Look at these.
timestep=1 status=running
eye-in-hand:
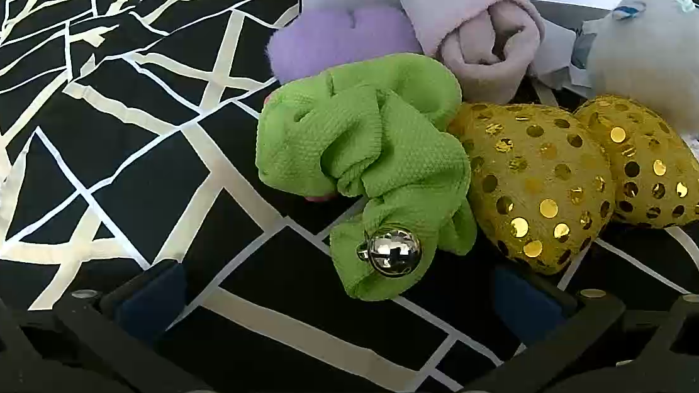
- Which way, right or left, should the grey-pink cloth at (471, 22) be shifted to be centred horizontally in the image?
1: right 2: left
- 2: left
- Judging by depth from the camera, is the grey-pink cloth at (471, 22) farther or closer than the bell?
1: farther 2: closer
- 1: farther
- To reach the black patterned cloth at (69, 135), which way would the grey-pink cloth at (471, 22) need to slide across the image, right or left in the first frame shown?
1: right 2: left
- 2: left
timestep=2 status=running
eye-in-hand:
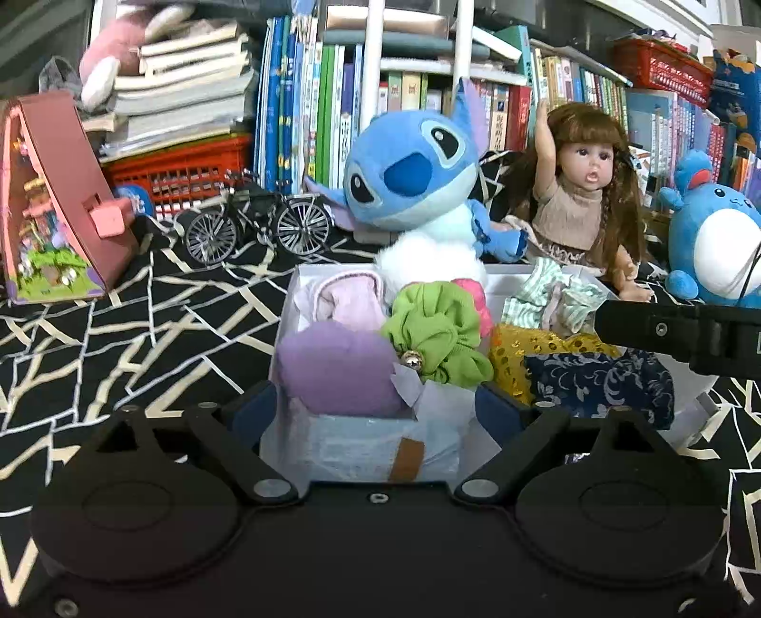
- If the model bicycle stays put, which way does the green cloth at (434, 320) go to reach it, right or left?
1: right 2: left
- 2: left
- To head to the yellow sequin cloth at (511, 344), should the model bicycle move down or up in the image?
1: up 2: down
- 2: down
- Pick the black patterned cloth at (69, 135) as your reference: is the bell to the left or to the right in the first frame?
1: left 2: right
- 2: right
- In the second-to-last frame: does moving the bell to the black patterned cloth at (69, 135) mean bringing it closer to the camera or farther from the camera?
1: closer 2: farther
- 2: farther
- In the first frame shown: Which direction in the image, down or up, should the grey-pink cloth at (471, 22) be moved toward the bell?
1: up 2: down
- 2: down
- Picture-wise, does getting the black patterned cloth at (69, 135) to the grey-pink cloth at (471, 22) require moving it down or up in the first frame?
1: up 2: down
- 1: up
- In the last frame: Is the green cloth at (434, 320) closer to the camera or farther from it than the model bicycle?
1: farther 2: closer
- 2: closer
